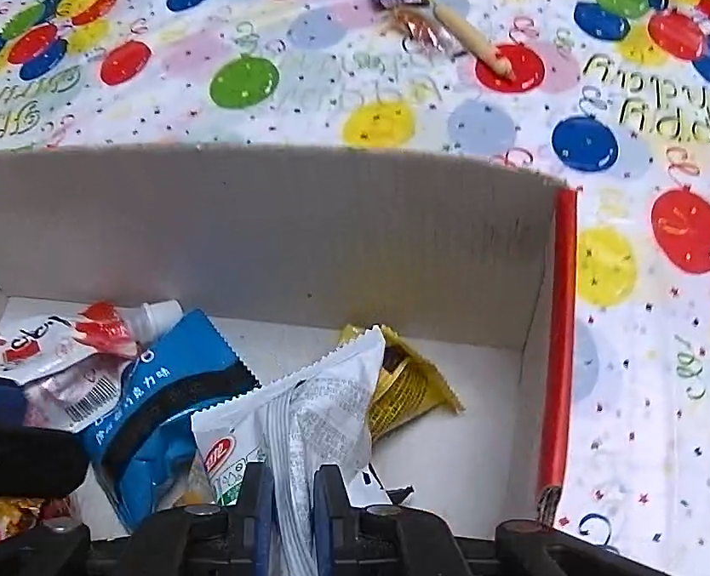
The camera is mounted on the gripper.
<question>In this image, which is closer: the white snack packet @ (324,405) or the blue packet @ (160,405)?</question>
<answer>The white snack packet.</answer>
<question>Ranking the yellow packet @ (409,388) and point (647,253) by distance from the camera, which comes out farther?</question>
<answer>Point (647,253).</answer>
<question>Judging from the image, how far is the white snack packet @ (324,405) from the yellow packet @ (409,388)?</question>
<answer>0.113 m.</answer>
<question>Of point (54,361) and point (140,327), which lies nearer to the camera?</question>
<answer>Point (54,361).</answer>
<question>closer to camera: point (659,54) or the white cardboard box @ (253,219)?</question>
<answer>The white cardboard box @ (253,219).</answer>
